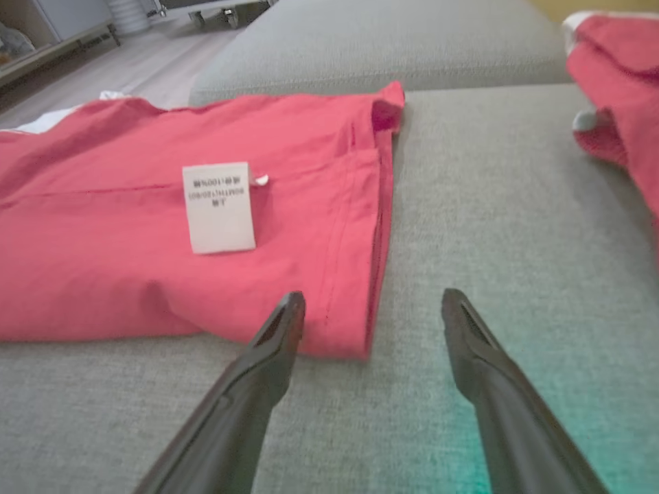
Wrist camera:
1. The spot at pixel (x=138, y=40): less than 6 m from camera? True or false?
true
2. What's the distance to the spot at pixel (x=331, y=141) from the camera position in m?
0.198 m
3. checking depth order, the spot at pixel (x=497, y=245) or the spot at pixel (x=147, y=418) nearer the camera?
the spot at pixel (x=147, y=418)
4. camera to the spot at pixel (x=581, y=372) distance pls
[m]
0.091 m
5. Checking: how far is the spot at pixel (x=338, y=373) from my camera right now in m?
0.105 m
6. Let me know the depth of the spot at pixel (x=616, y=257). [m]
0.117 m
